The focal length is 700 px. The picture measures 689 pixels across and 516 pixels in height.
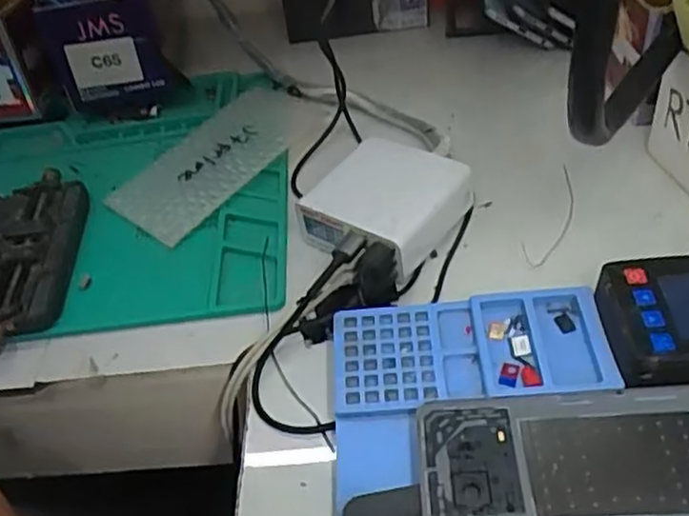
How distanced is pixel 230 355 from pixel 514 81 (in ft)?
1.239

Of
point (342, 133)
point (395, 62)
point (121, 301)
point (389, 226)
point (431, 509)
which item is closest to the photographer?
point (431, 509)

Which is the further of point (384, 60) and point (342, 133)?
point (384, 60)

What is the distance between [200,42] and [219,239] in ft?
1.053

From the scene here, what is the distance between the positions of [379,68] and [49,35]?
0.305 m

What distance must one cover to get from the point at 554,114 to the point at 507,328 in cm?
23.6

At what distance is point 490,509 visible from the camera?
32.0 centimetres

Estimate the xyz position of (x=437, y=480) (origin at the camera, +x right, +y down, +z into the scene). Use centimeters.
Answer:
(4.4, 10.5, 33.3)

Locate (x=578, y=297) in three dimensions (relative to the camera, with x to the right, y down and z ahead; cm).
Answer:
(13.5, 2.3, 41.0)

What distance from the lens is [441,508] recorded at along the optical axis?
1.058 ft

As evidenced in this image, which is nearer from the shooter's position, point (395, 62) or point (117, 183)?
point (117, 183)

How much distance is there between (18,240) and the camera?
51.4 centimetres

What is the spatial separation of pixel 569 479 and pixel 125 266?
331mm

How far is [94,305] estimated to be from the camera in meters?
0.478

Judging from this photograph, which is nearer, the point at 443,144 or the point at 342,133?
the point at 443,144

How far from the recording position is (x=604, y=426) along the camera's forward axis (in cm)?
34.3

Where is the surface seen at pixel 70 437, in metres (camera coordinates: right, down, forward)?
(-0.189, 0.123, 0.480)

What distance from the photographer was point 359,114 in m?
0.607

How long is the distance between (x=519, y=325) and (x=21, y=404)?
12.55 inches

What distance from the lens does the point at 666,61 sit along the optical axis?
1.431ft

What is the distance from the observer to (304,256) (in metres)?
0.534

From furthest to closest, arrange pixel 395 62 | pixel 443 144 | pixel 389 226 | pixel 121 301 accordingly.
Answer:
pixel 395 62, pixel 443 144, pixel 121 301, pixel 389 226

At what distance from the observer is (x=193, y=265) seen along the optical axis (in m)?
0.496
